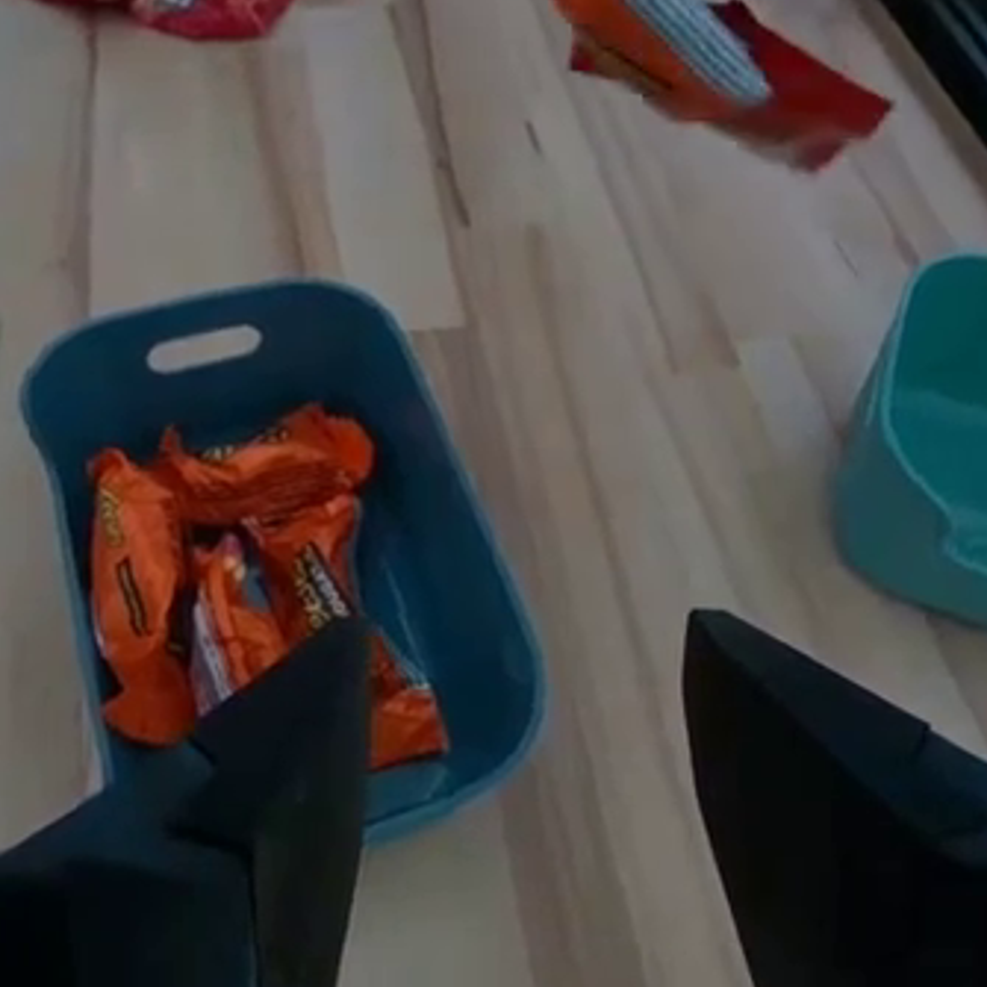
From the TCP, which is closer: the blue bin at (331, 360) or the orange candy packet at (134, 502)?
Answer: the orange candy packet
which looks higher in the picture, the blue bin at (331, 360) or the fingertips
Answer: the blue bin at (331, 360)
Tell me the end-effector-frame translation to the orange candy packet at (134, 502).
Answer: left 8.4 cm, down 3.5 cm and forward 13.8 cm
